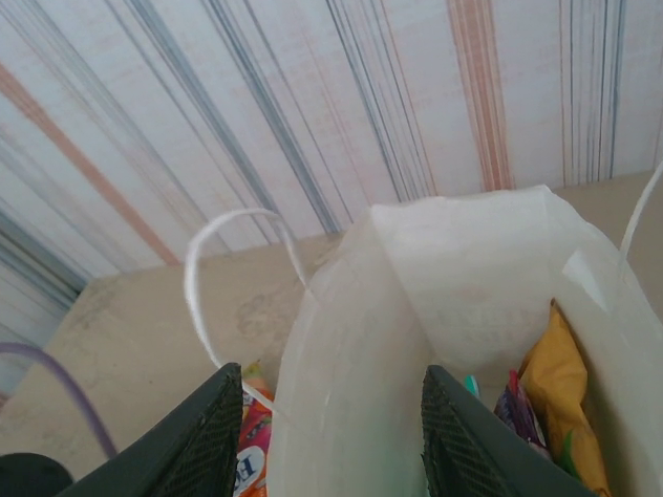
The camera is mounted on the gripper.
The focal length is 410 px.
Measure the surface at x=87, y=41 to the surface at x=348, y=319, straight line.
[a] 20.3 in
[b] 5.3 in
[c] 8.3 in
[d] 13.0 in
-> a
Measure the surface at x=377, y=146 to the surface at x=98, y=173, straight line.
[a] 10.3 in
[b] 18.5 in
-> b
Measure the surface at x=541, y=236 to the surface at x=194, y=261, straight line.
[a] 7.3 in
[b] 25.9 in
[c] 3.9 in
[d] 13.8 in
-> b
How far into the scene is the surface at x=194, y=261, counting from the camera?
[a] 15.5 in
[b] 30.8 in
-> b
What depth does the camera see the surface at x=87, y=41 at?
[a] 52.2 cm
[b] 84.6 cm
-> a
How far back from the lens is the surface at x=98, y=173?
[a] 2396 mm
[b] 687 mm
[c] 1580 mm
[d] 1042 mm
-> b
